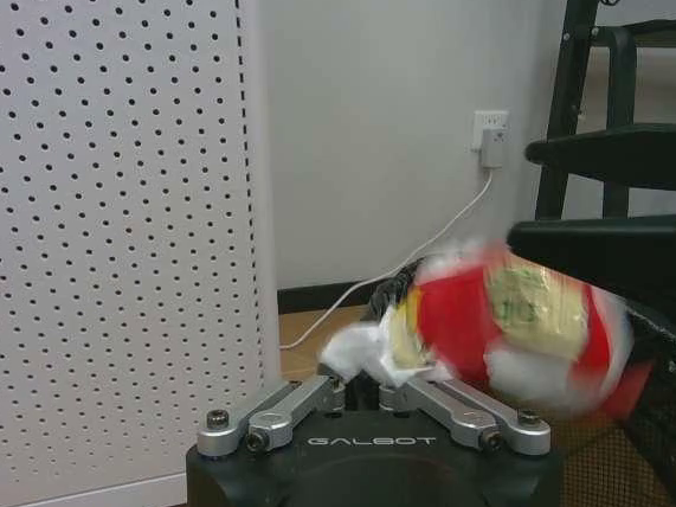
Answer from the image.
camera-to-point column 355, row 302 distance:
108 cm
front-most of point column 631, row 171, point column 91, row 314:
Point column 631, row 171
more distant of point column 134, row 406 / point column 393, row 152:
Point column 393, row 152
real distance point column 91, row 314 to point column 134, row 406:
11 cm
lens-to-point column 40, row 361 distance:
41 cm
